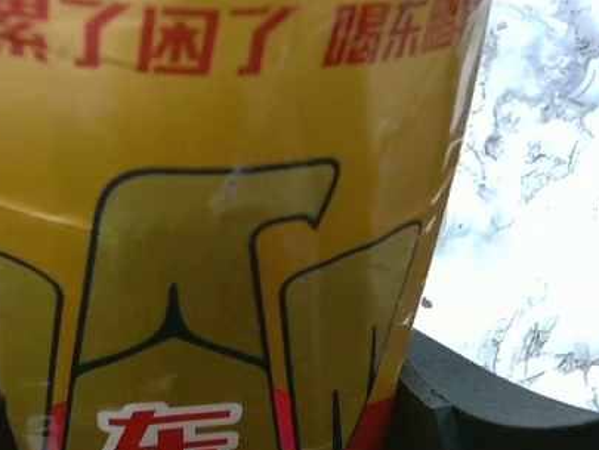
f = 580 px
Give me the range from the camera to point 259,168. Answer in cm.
about 5.7 centimetres
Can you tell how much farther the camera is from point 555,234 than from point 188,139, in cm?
about 42.2 centimetres
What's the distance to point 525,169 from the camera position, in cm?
about 50.0 centimetres
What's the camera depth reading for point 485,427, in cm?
about 5.9 centimetres
